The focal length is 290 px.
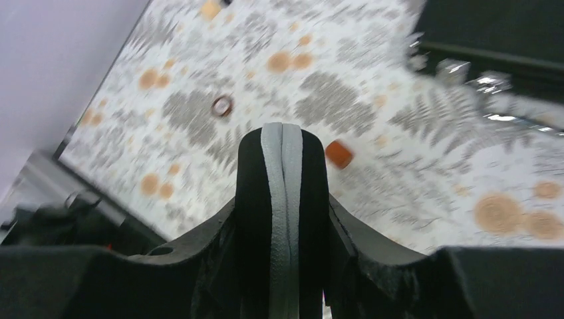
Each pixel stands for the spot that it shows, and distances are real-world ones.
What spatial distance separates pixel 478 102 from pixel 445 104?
0.121 feet

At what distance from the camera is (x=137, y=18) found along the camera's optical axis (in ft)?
2.13

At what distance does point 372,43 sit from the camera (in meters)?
0.42

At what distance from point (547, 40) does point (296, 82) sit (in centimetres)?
29.5

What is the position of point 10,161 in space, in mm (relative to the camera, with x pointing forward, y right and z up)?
(608, -585, 2)

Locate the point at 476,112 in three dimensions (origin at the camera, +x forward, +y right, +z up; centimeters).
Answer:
(35.1, 23.6, 6.2)

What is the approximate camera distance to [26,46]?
0.56 meters

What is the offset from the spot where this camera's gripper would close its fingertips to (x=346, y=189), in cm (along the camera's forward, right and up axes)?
(23.1, 8.2, -1.7)

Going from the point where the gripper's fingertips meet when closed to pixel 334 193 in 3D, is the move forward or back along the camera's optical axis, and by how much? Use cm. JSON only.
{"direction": "forward", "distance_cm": 23.5}

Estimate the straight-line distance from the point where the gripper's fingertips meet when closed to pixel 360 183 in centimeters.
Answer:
24.8

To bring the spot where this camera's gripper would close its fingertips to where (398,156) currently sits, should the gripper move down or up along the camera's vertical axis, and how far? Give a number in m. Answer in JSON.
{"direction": "up", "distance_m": 0.026}

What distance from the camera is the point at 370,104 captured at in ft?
1.31

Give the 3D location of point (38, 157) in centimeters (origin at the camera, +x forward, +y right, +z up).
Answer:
(62.1, -53.7, 1.1)

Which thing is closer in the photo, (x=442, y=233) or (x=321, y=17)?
(x=442, y=233)

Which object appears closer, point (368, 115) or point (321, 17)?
point (368, 115)

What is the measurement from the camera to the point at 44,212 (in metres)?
0.39

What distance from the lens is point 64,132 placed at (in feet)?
2.20

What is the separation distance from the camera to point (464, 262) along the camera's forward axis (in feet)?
0.11

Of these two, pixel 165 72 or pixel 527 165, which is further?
pixel 165 72

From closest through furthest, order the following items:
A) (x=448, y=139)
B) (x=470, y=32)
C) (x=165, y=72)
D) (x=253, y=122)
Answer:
(x=470, y=32), (x=448, y=139), (x=253, y=122), (x=165, y=72)

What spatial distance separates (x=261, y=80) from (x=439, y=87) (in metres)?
0.27

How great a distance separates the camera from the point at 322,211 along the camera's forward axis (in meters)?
0.11

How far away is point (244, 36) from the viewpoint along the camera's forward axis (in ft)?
1.68

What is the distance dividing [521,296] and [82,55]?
817 mm

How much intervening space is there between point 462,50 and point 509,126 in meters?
0.11

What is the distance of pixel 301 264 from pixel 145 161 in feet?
1.58

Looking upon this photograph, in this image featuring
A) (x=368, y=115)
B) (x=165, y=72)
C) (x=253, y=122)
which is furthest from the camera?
(x=165, y=72)
